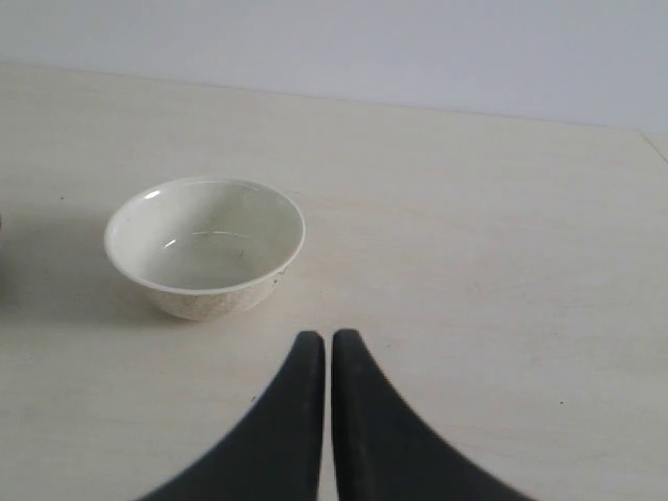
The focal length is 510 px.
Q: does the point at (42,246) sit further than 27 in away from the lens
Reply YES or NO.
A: NO
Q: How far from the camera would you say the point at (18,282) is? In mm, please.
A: 361 mm
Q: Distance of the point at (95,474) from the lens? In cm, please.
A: 26.1 cm
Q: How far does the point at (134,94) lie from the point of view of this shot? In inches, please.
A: 25.0 in
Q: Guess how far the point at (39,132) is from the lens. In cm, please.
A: 53.6 cm
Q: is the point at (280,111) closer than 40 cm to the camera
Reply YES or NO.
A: NO
